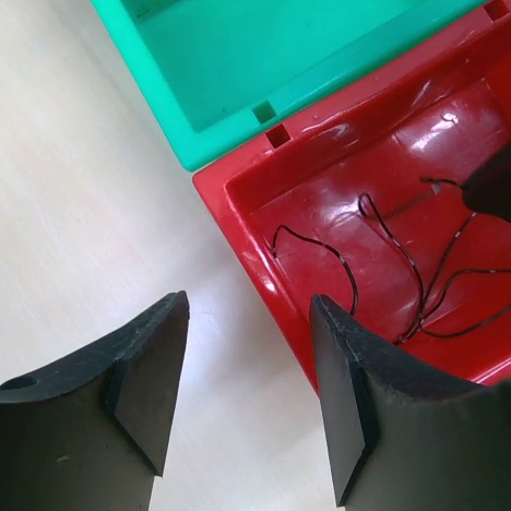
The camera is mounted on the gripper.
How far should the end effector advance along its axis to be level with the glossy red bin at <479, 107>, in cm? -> approximately 11.7 cm
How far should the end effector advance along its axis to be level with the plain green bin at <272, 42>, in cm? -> approximately 15.0 cm
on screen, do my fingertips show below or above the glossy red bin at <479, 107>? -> below
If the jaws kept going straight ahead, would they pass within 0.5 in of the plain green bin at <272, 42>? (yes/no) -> no
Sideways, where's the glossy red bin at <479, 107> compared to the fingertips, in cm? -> 11.9 cm to the right
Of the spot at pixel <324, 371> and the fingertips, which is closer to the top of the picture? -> the fingertips
